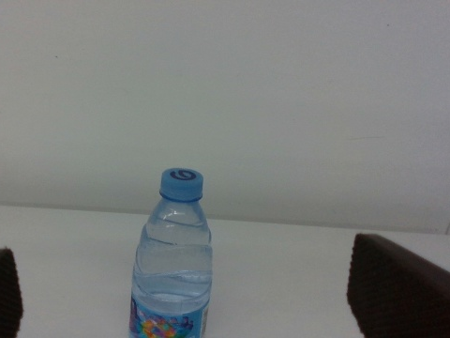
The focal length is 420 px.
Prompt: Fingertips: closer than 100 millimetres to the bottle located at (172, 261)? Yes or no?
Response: no

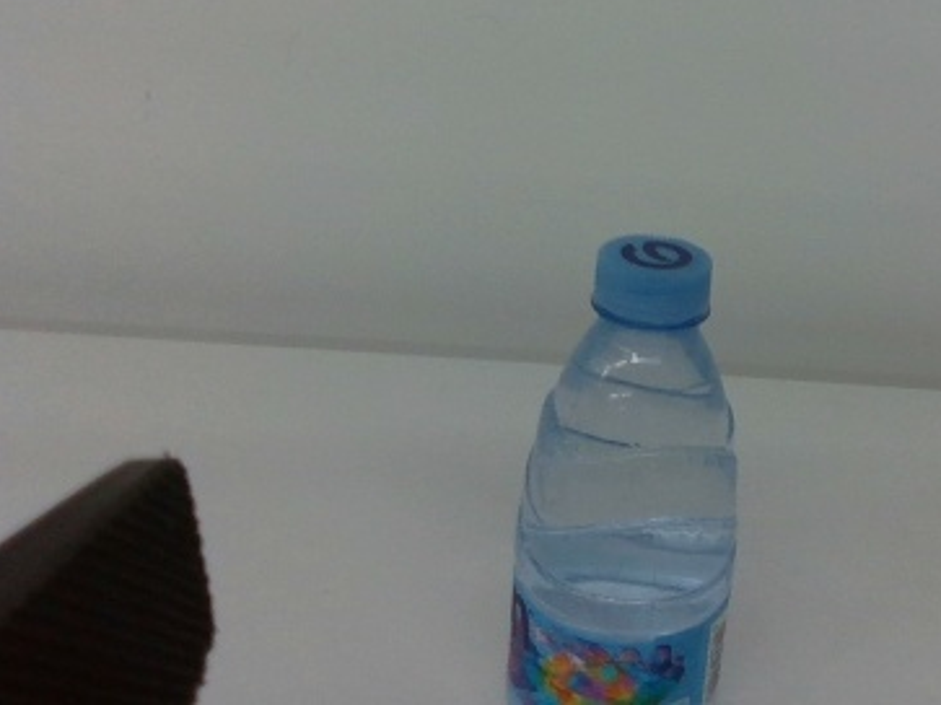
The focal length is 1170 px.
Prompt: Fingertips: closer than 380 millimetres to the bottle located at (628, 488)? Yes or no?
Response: yes

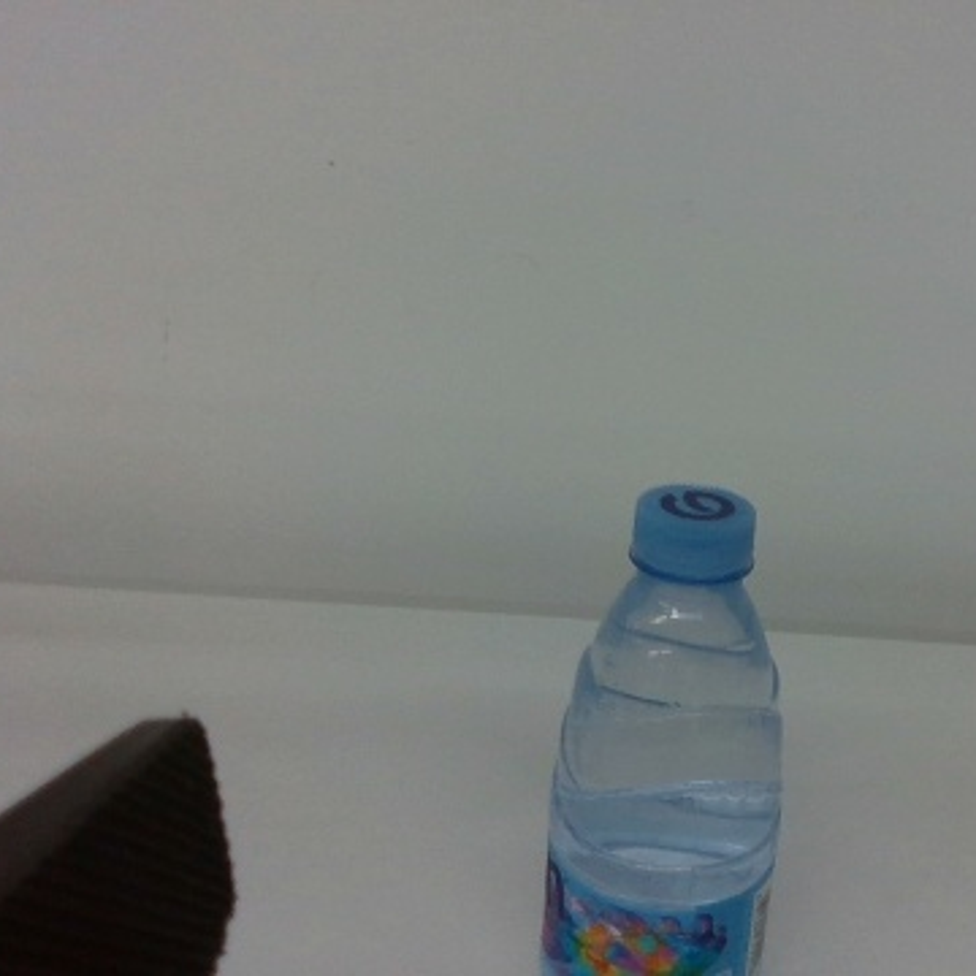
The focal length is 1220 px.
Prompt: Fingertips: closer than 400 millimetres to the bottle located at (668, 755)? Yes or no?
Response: yes

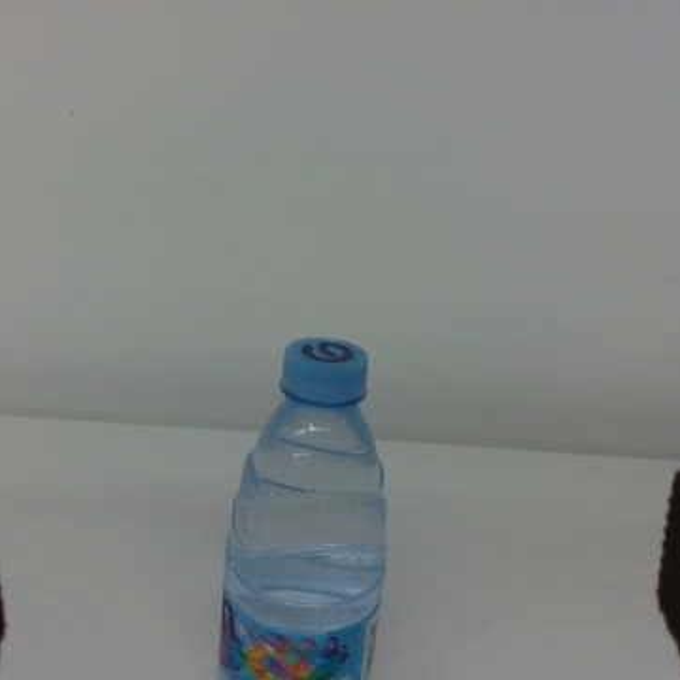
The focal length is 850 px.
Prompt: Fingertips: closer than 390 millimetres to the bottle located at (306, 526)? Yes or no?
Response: yes

